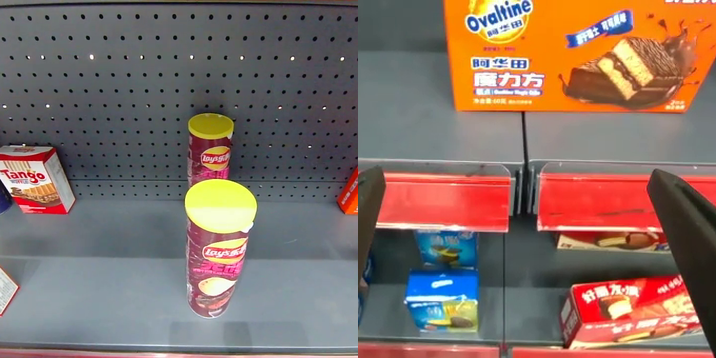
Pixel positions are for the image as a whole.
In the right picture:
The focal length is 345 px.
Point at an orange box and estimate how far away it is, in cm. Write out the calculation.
Pixel: (590, 53)
Endpoints: (449, 56), (715, 56)
Size in pixels = 715 - 449 = 266 px
True size ≈ 17.7 cm
Distance = focal length · true size / size in pixels = 345 · 17.7 / 266 = 23.0 cm
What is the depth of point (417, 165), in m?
0.233
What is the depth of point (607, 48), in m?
0.225
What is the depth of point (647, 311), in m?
0.475
